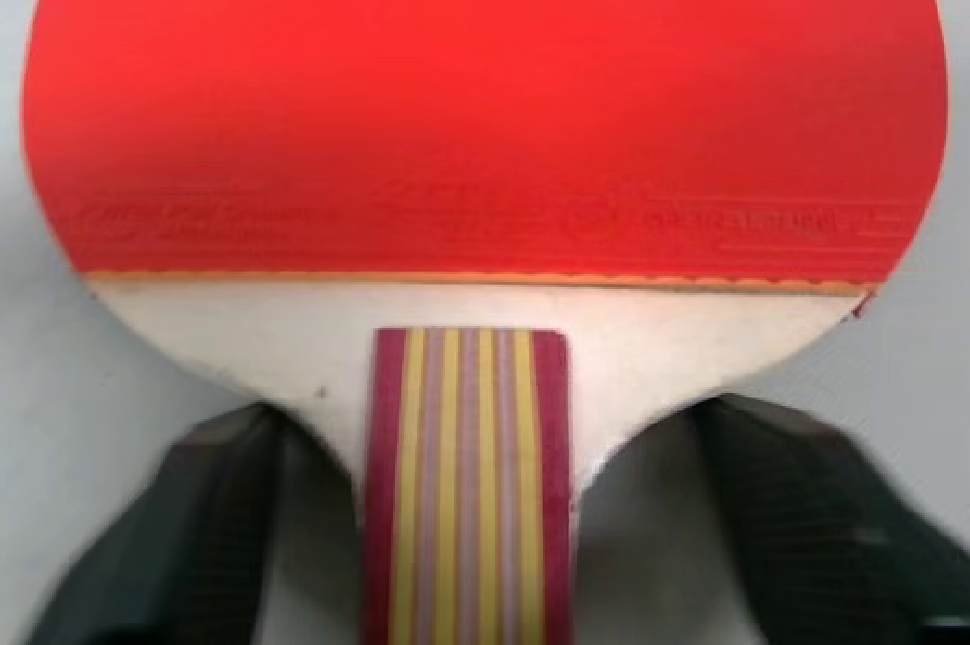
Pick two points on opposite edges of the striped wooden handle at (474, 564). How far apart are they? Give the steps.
Physical span ≈ 2.2 cm
Edges: (364, 564), (572, 564)
Span in pixels = 572 - 364 = 208 px
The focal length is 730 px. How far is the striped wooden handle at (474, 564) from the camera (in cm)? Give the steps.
Depth = focal length × physical span / span in pixels = 730 × 2.2 / 208 = 7.7 cm
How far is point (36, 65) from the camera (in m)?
0.11
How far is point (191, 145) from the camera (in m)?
0.10
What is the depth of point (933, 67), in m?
0.10
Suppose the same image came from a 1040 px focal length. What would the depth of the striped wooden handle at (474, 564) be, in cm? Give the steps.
Depth = focal length × physical span / span in pixels = 1040 × 2.2 / 208 = 11.0 cm
